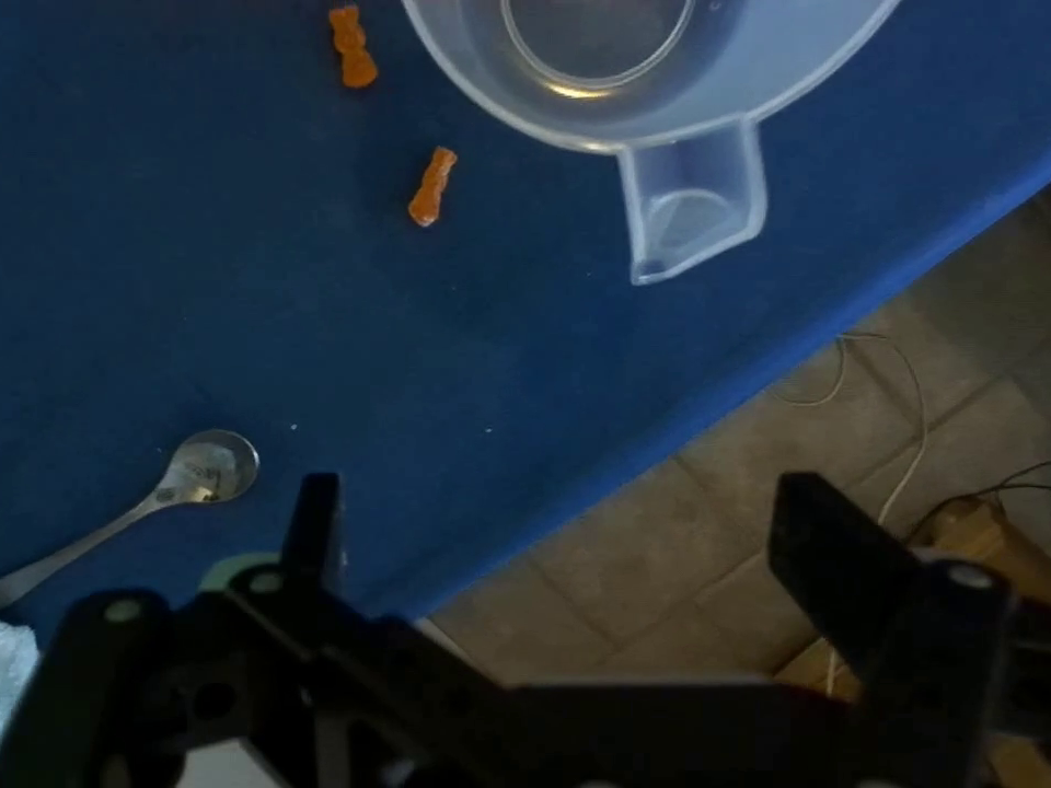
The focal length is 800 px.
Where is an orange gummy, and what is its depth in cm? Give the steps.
Pixel: (441, 162)
Edge pixels: (417, 224), (451, 151)
Apparent size = √((451 - 417)² + (224 - 151)²) = 81 px
Real size ≈ 3.2 cm
Depth = focal length · real size / apparent size = 800 · 3.2 / 81 = 31.6 cm
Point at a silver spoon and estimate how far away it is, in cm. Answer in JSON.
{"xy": [212, 468], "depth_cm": 37.6}
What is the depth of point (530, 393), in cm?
35.6
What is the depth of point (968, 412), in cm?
136.5
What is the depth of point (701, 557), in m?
1.485
